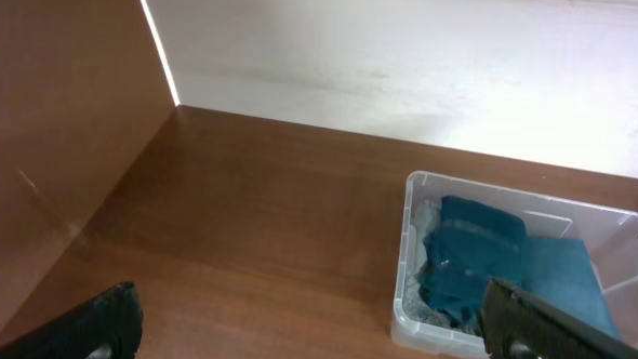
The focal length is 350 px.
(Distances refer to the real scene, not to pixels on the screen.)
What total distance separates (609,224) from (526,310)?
0.694 meters

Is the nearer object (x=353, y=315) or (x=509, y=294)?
(x=509, y=294)

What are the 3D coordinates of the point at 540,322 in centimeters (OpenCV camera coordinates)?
(4.6, 3.0, 7.3)

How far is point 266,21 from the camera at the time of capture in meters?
0.715

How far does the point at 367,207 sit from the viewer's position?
73.1 cm

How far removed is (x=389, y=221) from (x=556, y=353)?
2.132 ft

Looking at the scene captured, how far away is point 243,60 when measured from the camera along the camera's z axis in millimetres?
798

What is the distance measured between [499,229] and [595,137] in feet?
1.318

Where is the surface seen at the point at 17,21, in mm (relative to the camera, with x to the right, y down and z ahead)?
(-441, -232, 501)

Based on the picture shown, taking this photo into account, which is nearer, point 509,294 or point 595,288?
point 509,294

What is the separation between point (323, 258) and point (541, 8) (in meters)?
0.576

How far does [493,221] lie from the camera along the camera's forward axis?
557mm

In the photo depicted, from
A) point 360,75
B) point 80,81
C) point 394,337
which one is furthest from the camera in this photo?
point 360,75

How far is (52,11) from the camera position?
54.9 cm

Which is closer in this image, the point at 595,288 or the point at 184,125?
the point at 595,288

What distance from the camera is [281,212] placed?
28.37 inches

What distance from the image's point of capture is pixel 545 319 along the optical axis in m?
0.071

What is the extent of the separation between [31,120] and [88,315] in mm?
638

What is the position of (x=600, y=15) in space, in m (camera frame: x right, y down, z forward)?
(0.468, -0.273, 0.579)

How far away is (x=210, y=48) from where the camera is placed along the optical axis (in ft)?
2.602

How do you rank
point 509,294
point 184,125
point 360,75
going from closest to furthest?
point 509,294 → point 360,75 → point 184,125

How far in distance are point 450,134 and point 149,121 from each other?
2.351ft

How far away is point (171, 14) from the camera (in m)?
0.753
